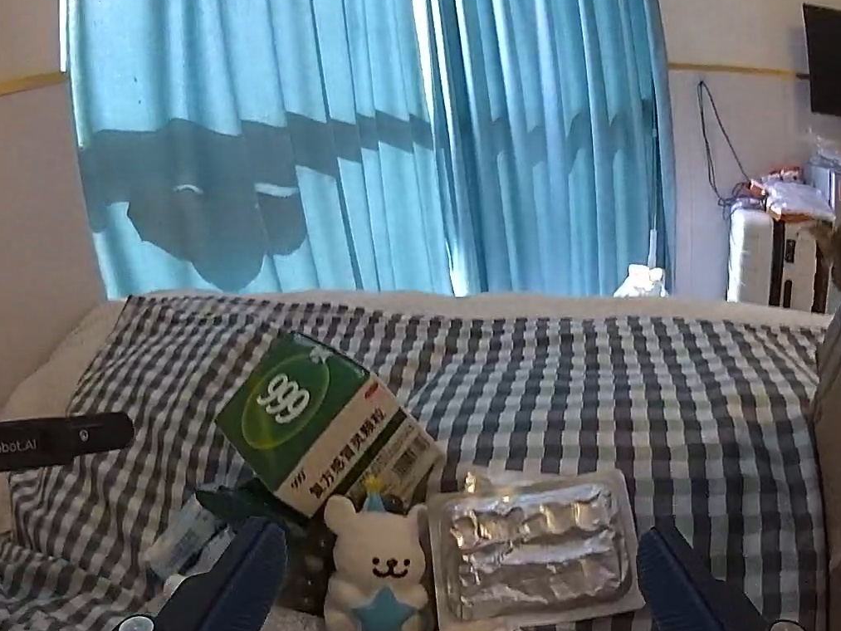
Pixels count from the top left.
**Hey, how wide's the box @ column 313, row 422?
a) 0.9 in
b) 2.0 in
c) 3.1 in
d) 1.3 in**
c

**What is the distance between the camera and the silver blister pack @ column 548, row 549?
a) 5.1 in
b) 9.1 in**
b

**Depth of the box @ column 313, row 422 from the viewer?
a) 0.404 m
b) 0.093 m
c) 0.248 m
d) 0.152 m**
c

